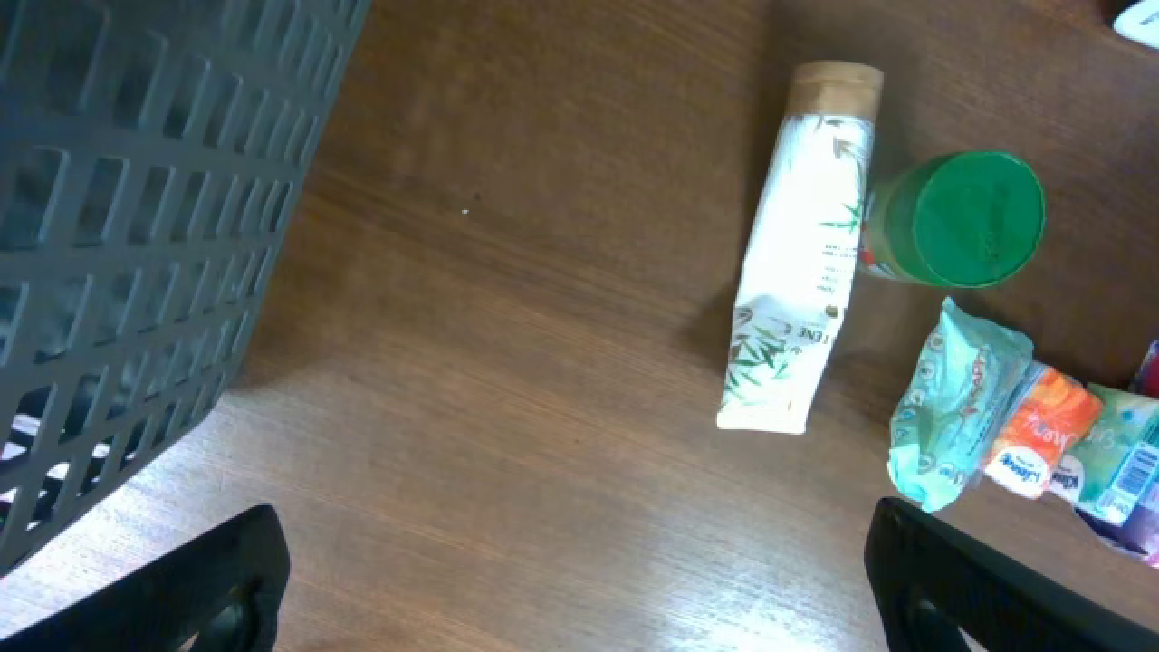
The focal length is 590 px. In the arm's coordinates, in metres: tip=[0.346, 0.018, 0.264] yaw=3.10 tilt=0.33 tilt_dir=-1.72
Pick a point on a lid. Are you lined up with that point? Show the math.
Lid: at (980, 207)
Spot straight below the gripper: (563, 326)
Error right in the image ≈ 0.199 m
Error up in the image ≈ 0.069 m
Image right, in the arm's axes = (cos(yaw), sin(yaw)) = (cos(3.10), sin(3.10)) = (-0.999, 0.042)
Image up, in the arm's axes = (-sin(yaw), cos(yaw)) = (-0.042, -0.999)
Move = error right * image right + error up * image up = 0.199 * (-0.999, 0.042) + 0.069 * (-0.042, -0.999) = (-0.202, -0.061) m
Target = tip + move = (0.346, 0.018) + (-0.202, -0.061) = (0.144, -0.043) m
Length of the move = sqrt((-0.202)^2 + (-0.061)^2) = 0.211 m
Lined up (within 0.02 m)? 0.211 >= 0.02, so no
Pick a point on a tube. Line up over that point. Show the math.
Tube: at (799, 270)
Spot straight below the gripper: (563, 326)
Error right in the image ≈ 0.130 m
Error up in the image ≈ 0.037 m
Image right, in the arm's axes = (cos(yaw), sin(yaw)) = (cos(3.10), sin(3.10)) = (-0.999, 0.042)
Image up, in the arm's axes = (-sin(yaw), cos(yaw)) = (-0.042, -0.999)
Move = error right * image right + error up * image up = 0.130 * (-0.999, 0.042) + 0.037 * (-0.042, -0.999) = (-0.131, -0.032) m
Target = tip + move = (0.346, 0.018) + (-0.131, -0.032) = (0.215, -0.014) m
Length of the move = sqrt((-0.131)^2 + (-0.032)^2) = 0.135 m
Already lined up (within 0.02 m)? 0.135 >= 0.02, so no
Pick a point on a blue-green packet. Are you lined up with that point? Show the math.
Blue-green packet: at (975, 354)
Spot straight below the gripper: (563, 326)
Error right in the image ≈ 0.237 m
Error up in the image ≈ -0.009 m
Image right, in the arm's axes = (cos(yaw), sin(yaw)) = (cos(3.10), sin(3.10)) = (-0.999, 0.042)
Image up, in the arm's axes = (-sin(yaw), cos(yaw)) = (-0.042, -0.999)
Move = error right * image right + error up * image up = 0.237 * (-0.999, 0.042) + (-0.009) * (-0.042, -0.999) = (-0.236, 0.019) m
Target = tip + move = (0.346, 0.018) + (-0.236, 0.019) = (0.110, 0.037) m
Length of the move = sqrt((-0.236)^2 + 0.019^2) = 0.237 m
Lined up (within 0.02 m)? 0.237 >= 0.02, so no
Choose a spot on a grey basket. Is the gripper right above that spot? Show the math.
Grey basket: at (167, 93)
Spot straight below the gripper: (563, 326)
Error right in the image ≈ -0.118 m
Error up in the image ≈ 0.091 m
Image right, in the arm's axes = (cos(yaw), sin(yaw)) = (cos(3.10), sin(3.10)) = (-0.999, 0.042)
Image up, in the arm's axes = (-sin(yaw), cos(yaw)) = (-0.042, -0.999)
Move = error right * image right + error up * image up = -0.118 * (-0.999, 0.042) + 0.091 * (-0.042, -0.999) = (0.114, -0.096) m
Target = tip + move = (0.346, 0.018) + (0.114, -0.096) = (0.460, -0.078) m
Length of the move = sqrt(0.114^2 + (-0.096)^2) = 0.149 m
Lined up (within 0.02 m)? 0.149 >= 0.02, so no
